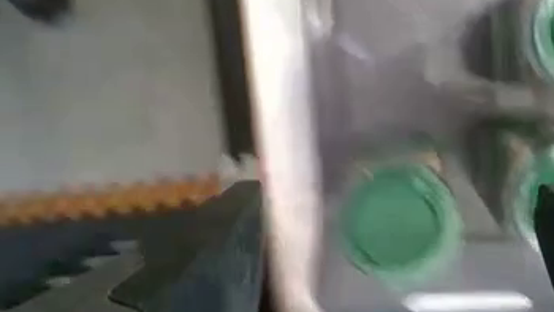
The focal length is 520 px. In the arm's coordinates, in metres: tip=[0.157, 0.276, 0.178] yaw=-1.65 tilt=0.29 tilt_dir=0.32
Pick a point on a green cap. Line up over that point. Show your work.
Green cap: pixel (402, 220)
Going straight down, the gripper lands at: (410, 119)
Gap right in the picture ~ -0.001 m
Gap up in the picture ~ -0.026 m
Picture right, in the arm's axes = (cos(yaw), sin(yaw)) = (cos(-1.65), sin(-1.65)) = (-0.079, -0.997)
Picture up, in the arm's axes = (-sin(yaw), cos(yaw)) = (0.997, -0.079)
Move = gap right * picture right + gap up * picture up = -0.001 * (-0.079, -0.997) + (-0.026) * (0.997, -0.079) = (-0.026, 0.003) m
New position = tip + move = (0.157, 0.276) + (-0.026, 0.003) = (0.131, 0.279) m
Length of the move = sqrt((-0.026)**2 + 0.003**2) = 0.026 m
Lined up before moving (within 0.02 m)? 0.026 >= 0.02, so no
